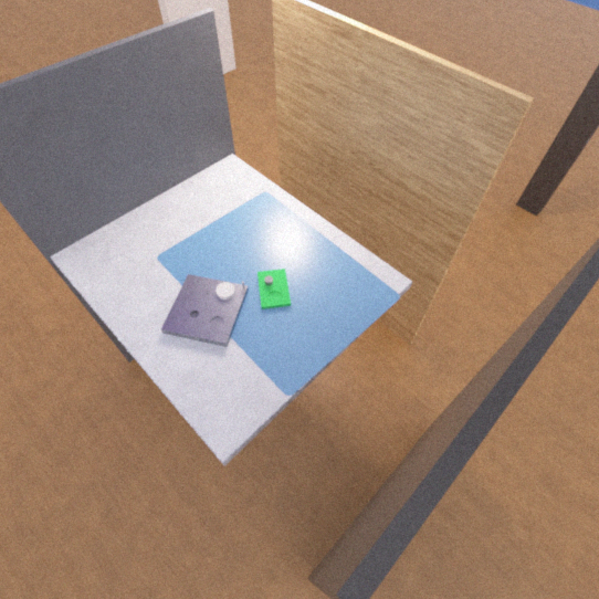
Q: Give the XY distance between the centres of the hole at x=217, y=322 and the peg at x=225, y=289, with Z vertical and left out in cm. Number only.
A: 9
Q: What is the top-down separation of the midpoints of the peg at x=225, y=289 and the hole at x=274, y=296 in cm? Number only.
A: 13
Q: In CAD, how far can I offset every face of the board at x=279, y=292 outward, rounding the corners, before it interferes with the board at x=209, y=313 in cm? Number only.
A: 3
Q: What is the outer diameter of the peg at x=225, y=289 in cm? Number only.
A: 5
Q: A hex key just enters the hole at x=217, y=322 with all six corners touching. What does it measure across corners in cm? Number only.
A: 3
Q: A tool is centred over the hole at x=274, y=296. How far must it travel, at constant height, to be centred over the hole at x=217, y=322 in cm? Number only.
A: 16
